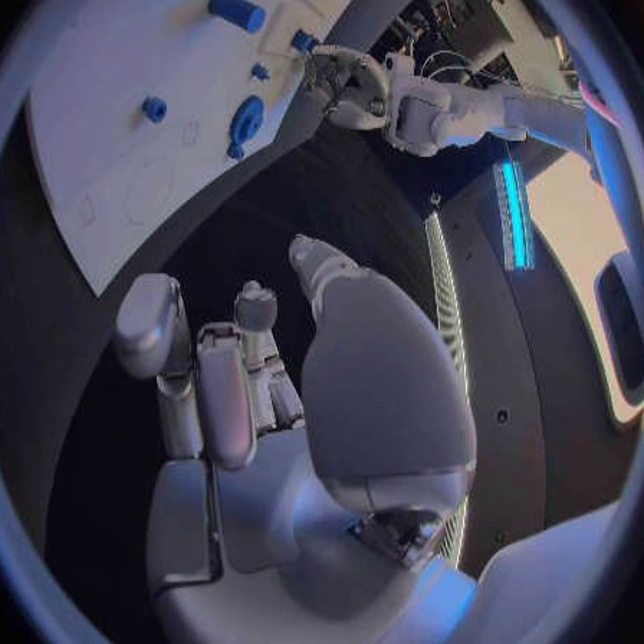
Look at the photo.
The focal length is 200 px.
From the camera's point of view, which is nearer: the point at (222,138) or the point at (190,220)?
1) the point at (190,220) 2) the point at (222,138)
2
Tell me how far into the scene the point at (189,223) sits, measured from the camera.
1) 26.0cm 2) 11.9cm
1
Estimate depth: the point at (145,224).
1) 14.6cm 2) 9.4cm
1
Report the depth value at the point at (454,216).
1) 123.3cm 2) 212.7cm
2
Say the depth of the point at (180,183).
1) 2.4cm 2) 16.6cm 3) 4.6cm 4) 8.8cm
2
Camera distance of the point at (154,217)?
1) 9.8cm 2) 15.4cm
2
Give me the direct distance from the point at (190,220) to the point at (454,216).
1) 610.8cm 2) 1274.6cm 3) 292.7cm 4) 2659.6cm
3
